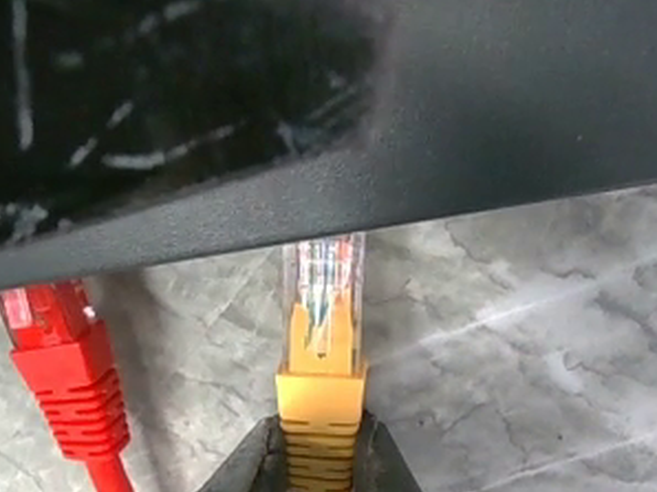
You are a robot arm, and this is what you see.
What is the Euclidean distance between pixel (517, 294) and pixel (76, 404)?
Options: 124 millimeters | 213 millimeters | 72 millimeters
72 millimeters
Is pixel (532, 246) nearer to the point the photo was taken from than pixel (600, 175)?
Options: Yes | No
No
how far between pixel (360, 197) and the yellow plug at pixel (320, 387)
Options: 16 millimeters | 35 millimeters | 8 millimeters
35 millimeters
Please tell me the depth of the yellow plug at pixel (320, 387) as seen from the camera.
Options: 267 millimeters | 130 millimeters | 63 millimeters | 31 millimeters
130 millimeters
For the log: distance between pixel (600, 175) and pixel (532, 246)?
Options: 7 millimeters | 14 millimeters | 31 millimeters
31 millimeters
Find the depth of pixel (76, 404).
Options: 138 millimeters | 571 millimeters | 281 millimeters | 68 millimeters
138 millimeters
